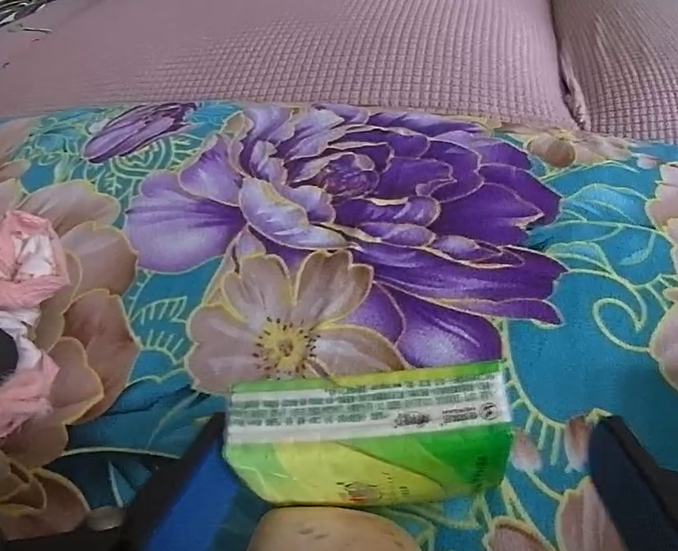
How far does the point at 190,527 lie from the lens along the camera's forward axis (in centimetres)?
8.4

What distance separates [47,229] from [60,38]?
52.2 cm

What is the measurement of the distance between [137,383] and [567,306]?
16.0 centimetres

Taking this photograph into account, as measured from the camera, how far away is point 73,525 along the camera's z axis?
0.131m

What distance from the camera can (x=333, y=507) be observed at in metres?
0.114

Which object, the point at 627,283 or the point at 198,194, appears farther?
the point at 198,194

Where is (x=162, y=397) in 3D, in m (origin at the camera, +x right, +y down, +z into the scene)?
(-0.064, 0.043, 0.162)

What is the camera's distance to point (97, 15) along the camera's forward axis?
0.547 m

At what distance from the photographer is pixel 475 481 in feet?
0.343

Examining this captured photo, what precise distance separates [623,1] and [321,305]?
0.512 m

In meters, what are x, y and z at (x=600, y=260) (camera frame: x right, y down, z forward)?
(0.102, -0.006, 0.171)

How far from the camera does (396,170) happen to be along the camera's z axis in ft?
0.727

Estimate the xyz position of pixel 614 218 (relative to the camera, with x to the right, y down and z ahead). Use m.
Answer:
(0.117, -0.025, 0.184)

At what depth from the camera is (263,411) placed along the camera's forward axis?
0.105 meters

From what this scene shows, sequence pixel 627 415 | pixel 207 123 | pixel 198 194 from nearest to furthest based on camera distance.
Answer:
pixel 627 415 < pixel 198 194 < pixel 207 123

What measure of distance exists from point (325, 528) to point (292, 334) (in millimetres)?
77

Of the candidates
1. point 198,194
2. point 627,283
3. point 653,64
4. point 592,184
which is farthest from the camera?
point 653,64

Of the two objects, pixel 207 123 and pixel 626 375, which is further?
pixel 207 123

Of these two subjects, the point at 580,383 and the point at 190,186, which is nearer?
the point at 580,383

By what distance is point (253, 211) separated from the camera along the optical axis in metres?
0.218

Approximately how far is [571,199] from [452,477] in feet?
0.474

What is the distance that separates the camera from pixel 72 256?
0.217 metres

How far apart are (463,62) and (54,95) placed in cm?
36.8
